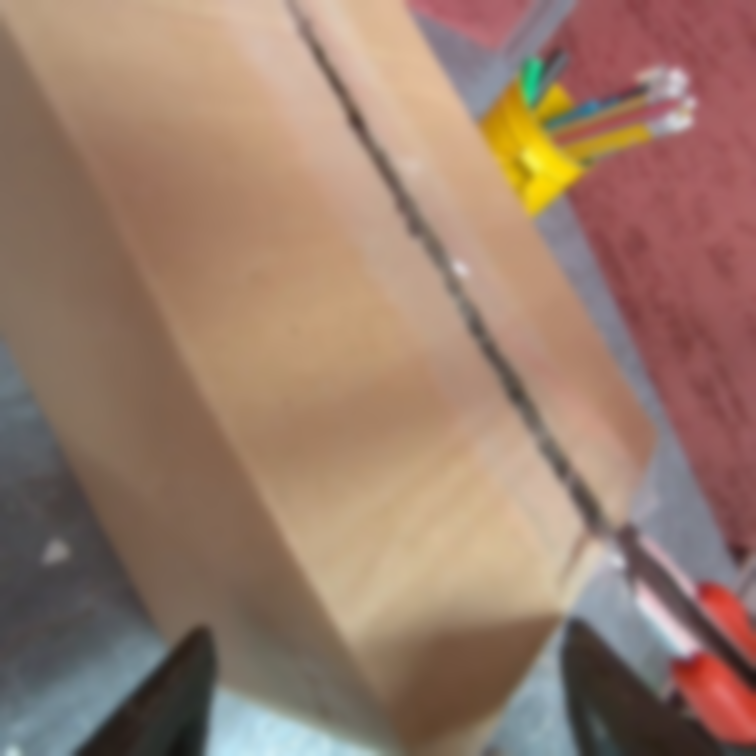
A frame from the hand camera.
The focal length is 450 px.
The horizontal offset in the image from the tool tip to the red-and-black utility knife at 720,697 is 75mm right.
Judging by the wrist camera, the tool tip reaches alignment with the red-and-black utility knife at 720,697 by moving down.
